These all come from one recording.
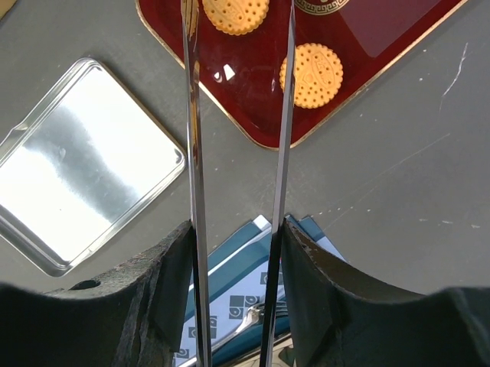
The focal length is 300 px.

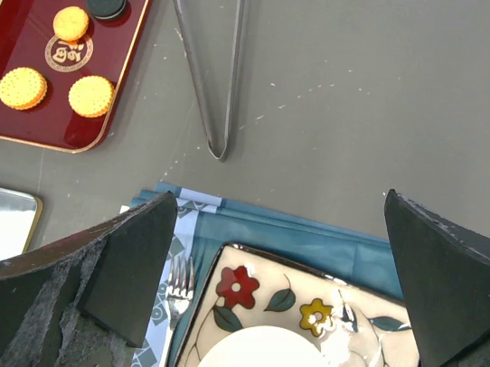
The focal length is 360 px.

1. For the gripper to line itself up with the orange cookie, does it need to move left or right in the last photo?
Left
